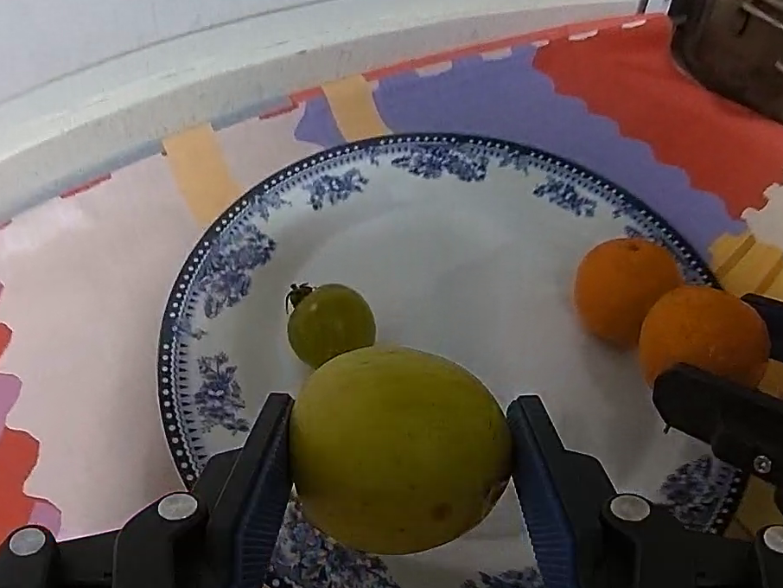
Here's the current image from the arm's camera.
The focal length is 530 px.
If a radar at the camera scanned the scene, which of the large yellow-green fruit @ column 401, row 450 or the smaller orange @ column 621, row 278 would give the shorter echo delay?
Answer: The large yellow-green fruit
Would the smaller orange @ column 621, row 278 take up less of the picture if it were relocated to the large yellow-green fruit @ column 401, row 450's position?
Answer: No
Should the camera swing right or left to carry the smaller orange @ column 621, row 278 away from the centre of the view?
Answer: Left
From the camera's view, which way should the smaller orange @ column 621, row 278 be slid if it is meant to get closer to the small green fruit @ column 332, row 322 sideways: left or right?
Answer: Left
